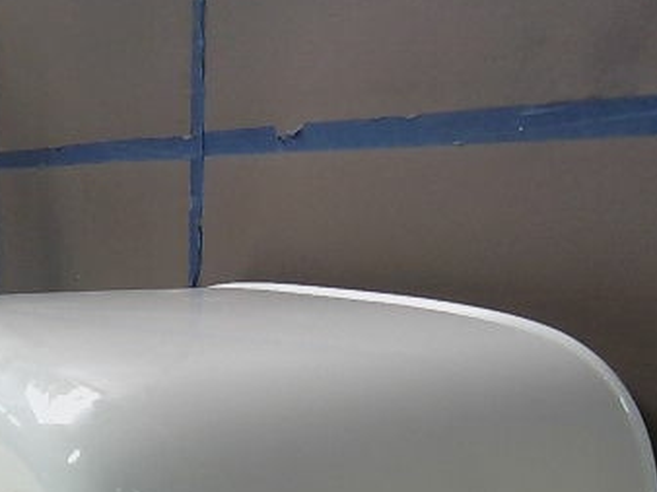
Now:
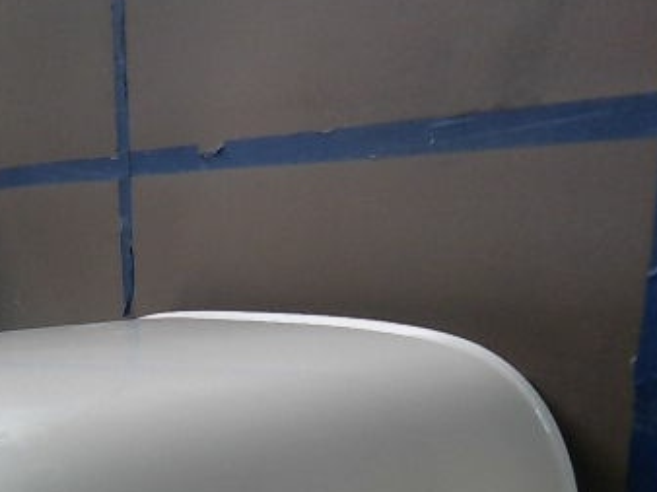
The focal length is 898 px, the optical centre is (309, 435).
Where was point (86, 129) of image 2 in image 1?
[159, 108]
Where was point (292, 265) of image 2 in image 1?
[366, 249]
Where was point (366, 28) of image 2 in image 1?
[457, 14]
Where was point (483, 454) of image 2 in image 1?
[567, 439]
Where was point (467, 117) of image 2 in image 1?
[558, 106]
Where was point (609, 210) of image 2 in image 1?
out of view
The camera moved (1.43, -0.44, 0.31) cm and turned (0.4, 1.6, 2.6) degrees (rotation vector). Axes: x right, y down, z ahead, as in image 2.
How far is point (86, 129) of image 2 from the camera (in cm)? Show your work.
In image 1: (159, 108)
Lens distortion: small
Without the rotation = (159, 108) rotated by (-0.4, -1.6, -2.6) degrees = (119, 121)
Shift in x = 119 - 86 = 33 px
Pixels from centre = 119 - 309 = -190 px
Depth = (focal length * move right - pixels from centre * move ahead) / shift = (898 * 1.43 - (-190) * 0.31) / 33 = (1284.14 - (-58.9)) / 33 = 1343.04 / 33 = 40.7 cm
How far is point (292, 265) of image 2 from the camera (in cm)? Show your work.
In image 1: (366, 249)
Lens distortion: small
Without the rotation = (366, 249) rotated by (-0.4, -1.6, -2.6) degrees = (332, 254)
Shift in x = 332 - 292 = 40 px
Pixels from centre = 332 - 309 = 23 px
Depth = (focal length * move right - pixels from centre * move ahead) / shift = (898 * 1.43 - 23 * 0.31) / 40 = (1284.14 - 7.13) / 40 = 1277.01 / 40 = 31.9 cm
